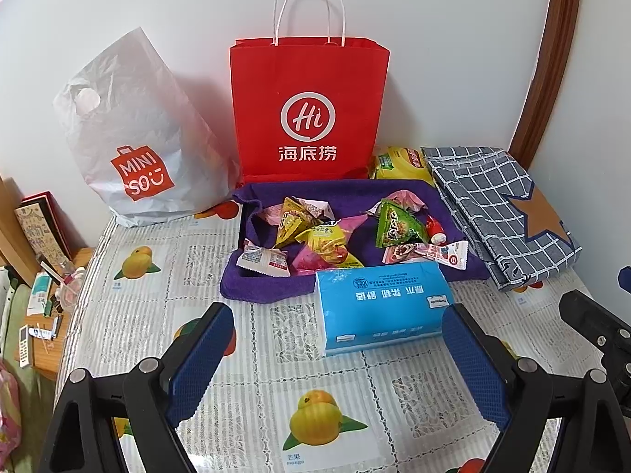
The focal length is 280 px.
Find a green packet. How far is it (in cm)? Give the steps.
Location: (397, 225)
Opposite edges: (378, 223), (422, 223)
Apparent size = 422 - 378 = 44 px
True size ≈ 6.7 cm
Distance from the camera = focal length × true size / apparent size = 280 × 6.7 / 44 = 42.6 cm
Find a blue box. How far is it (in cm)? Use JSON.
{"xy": [369, 307], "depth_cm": 28.7}
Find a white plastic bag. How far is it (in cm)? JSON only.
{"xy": [143, 148], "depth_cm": 32.6}
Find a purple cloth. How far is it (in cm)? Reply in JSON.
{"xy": [348, 196], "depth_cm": 50.4}
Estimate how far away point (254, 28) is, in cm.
37.4
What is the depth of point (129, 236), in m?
0.397
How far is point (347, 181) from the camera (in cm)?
49.6
